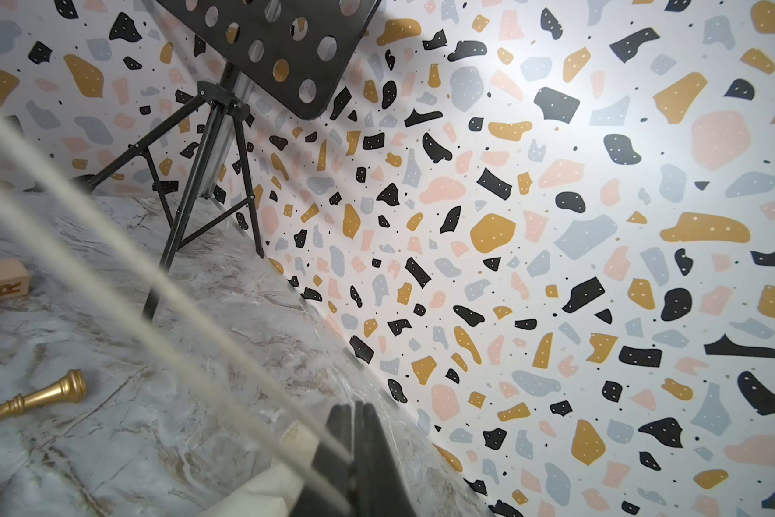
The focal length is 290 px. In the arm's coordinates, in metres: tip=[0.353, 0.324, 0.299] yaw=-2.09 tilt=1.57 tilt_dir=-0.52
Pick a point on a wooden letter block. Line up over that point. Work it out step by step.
Wooden letter block: pixel (6, 281)
Spot straight below the gripper: (357, 420)
Gap right in the image ≈ -0.280 m
Gap up in the image ≈ 0.203 m
Image right, in the arm's axes = (cos(yaw), sin(yaw)) = (cos(-2.09), sin(-2.09)) = (-0.496, -0.868)
Image up, in the arm's axes = (-sin(yaw), cos(yaw)) = (0.868, -0.496)
Move = gap right · image right + gap up · image up = -0.280 · (-0.496, -0.868) + 0.203 · (0.868, -0.496) = (0.315, 0.142) m
New position = tip + move = (0.353, 0.324) + (0.315, 0.142) = (0.668, 0.466) m
Length of the move = √(0.315² + 0.142²) = 0.346 m
Lined up already (within 0.02 m)? 0.346 ≥ 0.02, so no
